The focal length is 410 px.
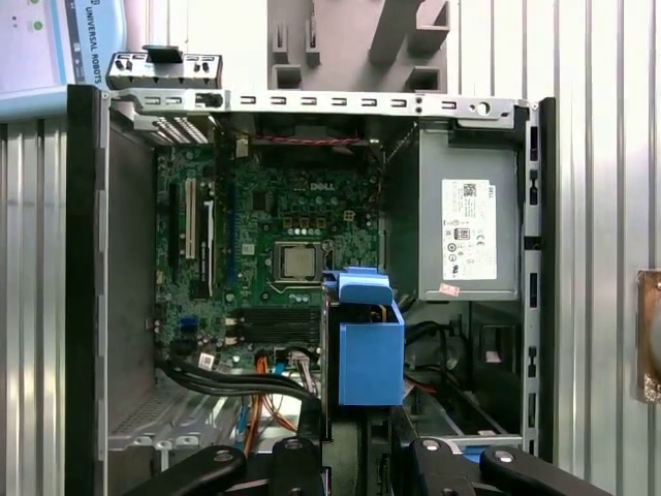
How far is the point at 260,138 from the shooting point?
310 mm

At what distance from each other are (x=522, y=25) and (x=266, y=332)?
466 mm

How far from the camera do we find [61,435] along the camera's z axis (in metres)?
0.453

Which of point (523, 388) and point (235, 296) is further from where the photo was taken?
point (235, 296)

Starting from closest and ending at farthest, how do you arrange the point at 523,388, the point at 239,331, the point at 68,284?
the point at 68,284
the point at 523,388
the point at 239,331

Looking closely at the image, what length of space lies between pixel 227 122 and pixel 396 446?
0.277m

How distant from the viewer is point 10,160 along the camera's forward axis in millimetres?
452

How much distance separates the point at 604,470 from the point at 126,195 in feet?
2.021

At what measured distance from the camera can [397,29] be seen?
1.304 feet

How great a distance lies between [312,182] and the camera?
1.480 ft

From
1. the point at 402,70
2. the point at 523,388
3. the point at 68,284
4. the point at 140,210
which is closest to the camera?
the point at 68,284

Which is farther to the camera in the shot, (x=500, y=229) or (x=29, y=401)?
(x=29, y=401)

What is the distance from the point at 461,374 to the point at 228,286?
0.912ft

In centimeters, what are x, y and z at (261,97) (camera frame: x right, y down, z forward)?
(-5.0, -11.2, 29.4)

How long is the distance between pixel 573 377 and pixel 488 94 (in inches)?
13.86

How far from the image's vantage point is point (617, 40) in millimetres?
488

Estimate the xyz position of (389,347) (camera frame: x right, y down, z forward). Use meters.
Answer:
(0.018, 0.028, 0.122)

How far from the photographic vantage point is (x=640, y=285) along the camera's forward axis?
18.91 inches

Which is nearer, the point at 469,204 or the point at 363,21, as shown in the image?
the point at 469,204

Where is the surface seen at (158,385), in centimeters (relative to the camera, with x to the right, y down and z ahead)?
(-19.1, 14.7, 45.0)

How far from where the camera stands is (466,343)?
0.464m

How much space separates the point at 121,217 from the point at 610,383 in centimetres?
57.1

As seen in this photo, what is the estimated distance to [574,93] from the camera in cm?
48.4
